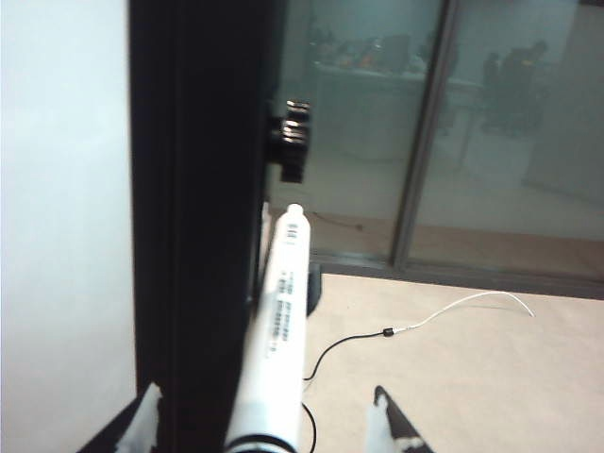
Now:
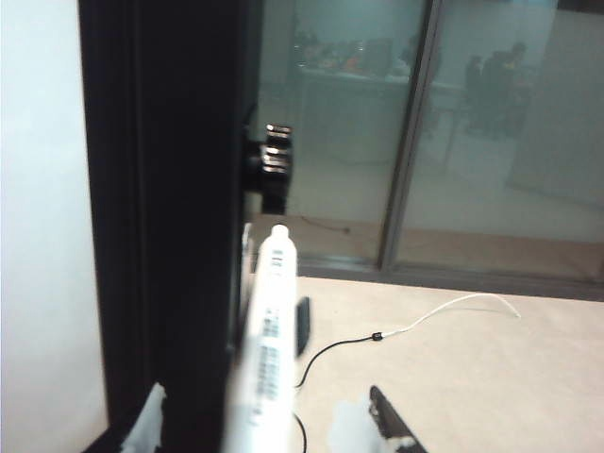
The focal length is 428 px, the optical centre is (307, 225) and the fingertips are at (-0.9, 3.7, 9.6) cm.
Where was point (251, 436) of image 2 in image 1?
[267, 367]
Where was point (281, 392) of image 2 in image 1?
[293, 336]
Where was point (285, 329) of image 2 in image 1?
[298, 288]
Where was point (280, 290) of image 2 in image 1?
[295, 256]
